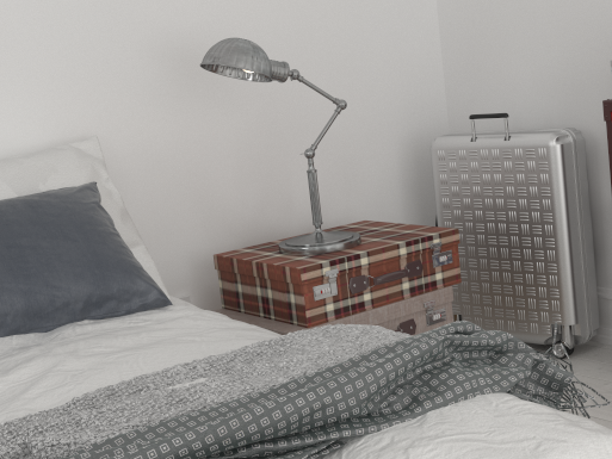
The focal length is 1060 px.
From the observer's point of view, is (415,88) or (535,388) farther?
(415,88)

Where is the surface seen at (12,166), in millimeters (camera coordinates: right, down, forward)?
(-841, -185, 3146)

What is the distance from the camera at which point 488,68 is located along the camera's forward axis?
4.15m

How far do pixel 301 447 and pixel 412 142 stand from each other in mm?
2686

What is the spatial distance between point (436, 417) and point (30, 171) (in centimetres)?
178

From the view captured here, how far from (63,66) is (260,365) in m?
1.65

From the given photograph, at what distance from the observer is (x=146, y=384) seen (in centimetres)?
210

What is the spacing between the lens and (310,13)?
3976 millimetres

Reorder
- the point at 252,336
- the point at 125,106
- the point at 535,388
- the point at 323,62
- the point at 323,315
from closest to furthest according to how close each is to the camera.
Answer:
the point at 535,388
the point at 252,336
the point at 323,315
the point at 125,106
the point at 323,62

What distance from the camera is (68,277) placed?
2.78 meters

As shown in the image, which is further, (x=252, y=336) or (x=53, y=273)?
(x=53, y=273)

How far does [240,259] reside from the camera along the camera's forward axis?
11.3 feet

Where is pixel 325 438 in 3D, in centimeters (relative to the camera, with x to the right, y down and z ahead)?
(3, 34, 175)

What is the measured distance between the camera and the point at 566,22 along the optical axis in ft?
12.4

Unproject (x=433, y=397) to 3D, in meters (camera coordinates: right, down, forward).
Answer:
(0.22, 0.29, 1.83)

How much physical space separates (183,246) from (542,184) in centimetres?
128

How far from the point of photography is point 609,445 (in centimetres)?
168

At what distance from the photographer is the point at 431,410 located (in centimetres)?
182

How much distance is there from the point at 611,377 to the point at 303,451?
206 centimetres

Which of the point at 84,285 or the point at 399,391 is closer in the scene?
the point at 399,391

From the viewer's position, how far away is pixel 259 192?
3.90 metres

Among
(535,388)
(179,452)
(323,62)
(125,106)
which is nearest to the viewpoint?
(179,452)

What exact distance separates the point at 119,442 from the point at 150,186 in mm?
1931
